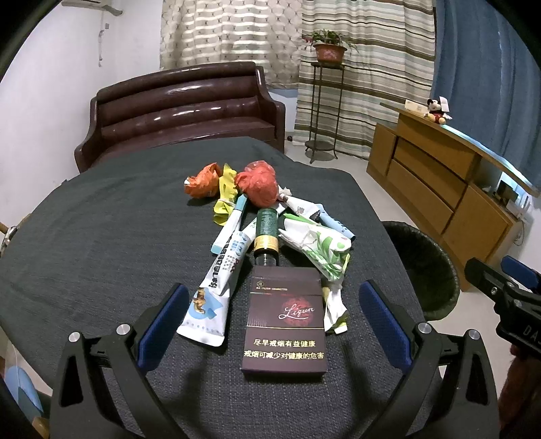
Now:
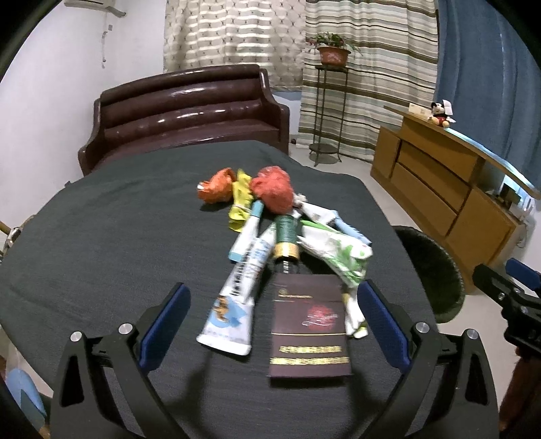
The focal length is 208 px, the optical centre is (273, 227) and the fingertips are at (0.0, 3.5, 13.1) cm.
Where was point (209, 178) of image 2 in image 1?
[196, 173]
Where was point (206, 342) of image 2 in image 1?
[184, 334]
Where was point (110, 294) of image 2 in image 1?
[108, 291]
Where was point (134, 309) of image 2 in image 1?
[129, 305]
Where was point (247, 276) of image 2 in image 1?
[224, 267]
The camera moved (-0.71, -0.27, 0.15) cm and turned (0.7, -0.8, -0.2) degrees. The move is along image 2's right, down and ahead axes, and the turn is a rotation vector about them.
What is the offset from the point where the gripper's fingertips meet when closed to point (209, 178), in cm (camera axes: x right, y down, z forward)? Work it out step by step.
In image 1: (196, 173)
Lens distortion: small
Corrected for the turn = (196, 173) rotated by (-0.7, 0.8, 0.2) degrees = (200, 176)
Parallax in x = 200 − 209 = -9 px, too small to triangulate
Depth ≈ 34.2 cm
Right of the camera ≈ -11.1 cm
Down from the camera ≈ -8.5 cm
Offset = (right, down, depth) − fingertips = (-11.1, -8.5, 34.2) − (0.0, 3.5, 13.1) = (-11.1, -12.0, 21.1) cm
If I closed now, would that point be between the fingertips? no
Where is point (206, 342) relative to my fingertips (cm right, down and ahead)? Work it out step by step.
In image 1: (184, 334)
Lens distortion: too large to triangulate
Depth ≈ 12.3 cm
Right of the camera ≈ -4.7 cm
Down from the camera ≈ 8.0 cm
Offset = (right, down, depth) − fingertips = (-4.7, 8.0, 12.3) − (0.0, 3.5, 13.1) = (-4.7, 4.5, -0.8) cm
If I closed now, would that point be between the fingertips? no
